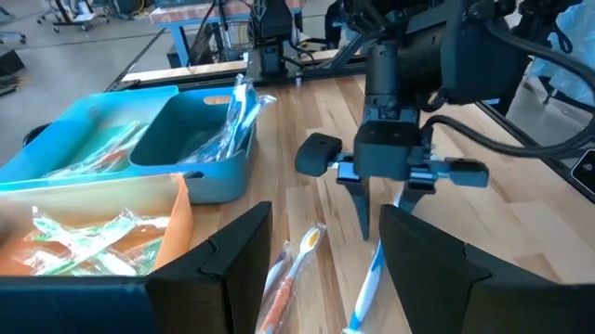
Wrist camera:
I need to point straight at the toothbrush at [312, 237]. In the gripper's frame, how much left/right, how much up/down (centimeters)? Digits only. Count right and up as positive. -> 0.4, -13.2
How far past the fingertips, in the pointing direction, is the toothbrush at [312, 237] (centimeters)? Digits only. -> 19.7
